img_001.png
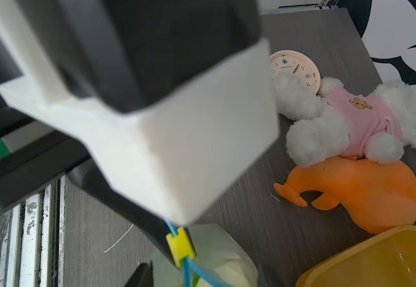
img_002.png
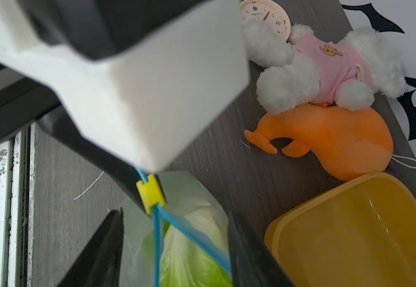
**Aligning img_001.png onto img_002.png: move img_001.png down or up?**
Up.

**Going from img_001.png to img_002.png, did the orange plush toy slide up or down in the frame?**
Up.

